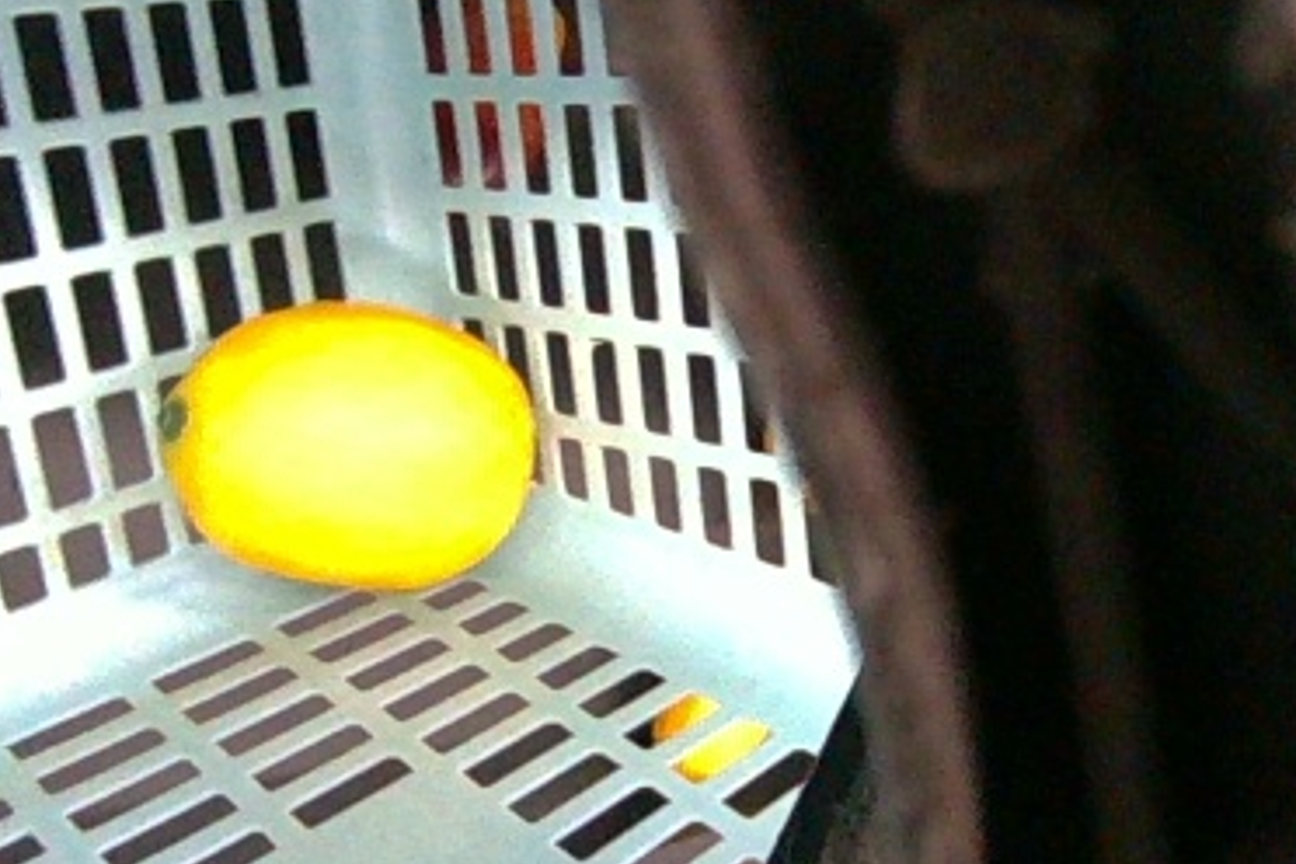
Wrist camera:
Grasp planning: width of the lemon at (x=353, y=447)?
81 millimetres

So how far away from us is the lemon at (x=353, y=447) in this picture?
304 millimetres

